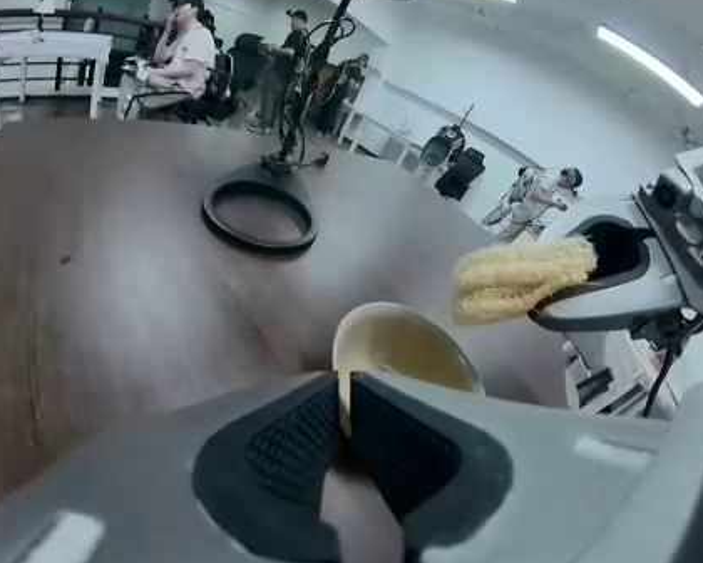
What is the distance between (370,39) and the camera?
10.157ft

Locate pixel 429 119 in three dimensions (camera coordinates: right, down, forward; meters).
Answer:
(1.253, -2.498, 3.375)

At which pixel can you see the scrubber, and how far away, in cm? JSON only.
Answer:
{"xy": [523, 280], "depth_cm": 13.2}

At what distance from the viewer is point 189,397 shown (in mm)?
128

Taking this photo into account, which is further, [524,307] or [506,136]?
[506,136]

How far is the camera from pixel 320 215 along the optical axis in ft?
1.165

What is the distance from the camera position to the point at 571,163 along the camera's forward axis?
8.191 ft

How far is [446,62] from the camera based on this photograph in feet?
9.406

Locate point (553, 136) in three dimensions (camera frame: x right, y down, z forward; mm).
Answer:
(2722, -1826, 2503)

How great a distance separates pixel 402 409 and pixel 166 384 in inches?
5.28

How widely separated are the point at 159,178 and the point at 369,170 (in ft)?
1.880

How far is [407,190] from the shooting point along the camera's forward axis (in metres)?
0.718

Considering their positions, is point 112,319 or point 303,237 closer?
point 112,319

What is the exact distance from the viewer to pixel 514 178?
3.016m

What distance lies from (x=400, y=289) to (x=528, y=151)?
382.8 cm

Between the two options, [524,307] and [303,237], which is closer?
[524,307]

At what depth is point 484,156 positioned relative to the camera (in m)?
3.146

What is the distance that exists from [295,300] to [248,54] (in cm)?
265.6

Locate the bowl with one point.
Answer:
(409, 347)
